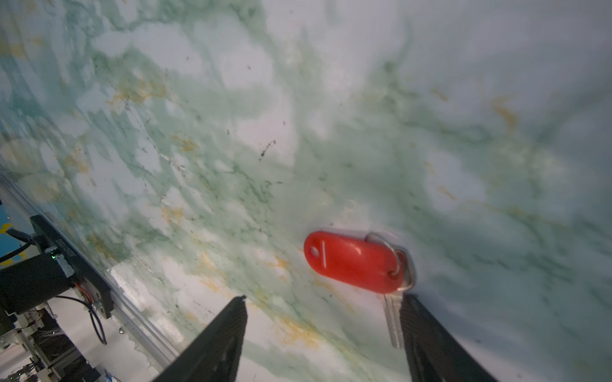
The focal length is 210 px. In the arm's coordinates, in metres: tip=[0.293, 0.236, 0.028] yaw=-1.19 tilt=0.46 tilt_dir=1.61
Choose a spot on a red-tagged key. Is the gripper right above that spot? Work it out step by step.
Red-tagged key: at (360, 263)
Where the gripper would land: (336, 278)
Offset right in the image ≈ 0.013 m
Offset up in the image ≈ 0.017 m
Image right, in the arm's axes = (cos(yaw), sin(yaw)) = (cos(-1.19), sin(-1.19)) = (0.372, -0.928)
Image up, in the arm's axes = (-sin(yaw), cos(yaw)) = (0.928, 0.372)
Move = offset right · image right + offset up · image up = 0.013 · (0.372, -0.928) + 0.017 · (0.928, 0.372) = (0.021, -0.006) m
Goal = tip + move = (0.293, 0.236) + (0.021, -0.006) = (0.314, 0.230) m
Length of the move = √(0.021² + (-0.006)²) = 0.022 m
Lined up (within 0.02 m)? 0.022 ≥ 0.02, so no
